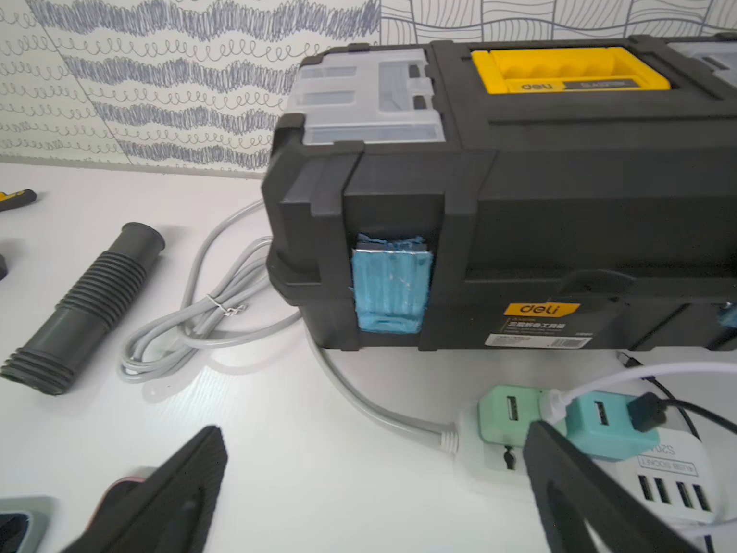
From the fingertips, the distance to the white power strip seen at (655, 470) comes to 246 millimeters.
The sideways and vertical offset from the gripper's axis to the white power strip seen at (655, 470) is 193 millimeters right and 132 millimeters down.
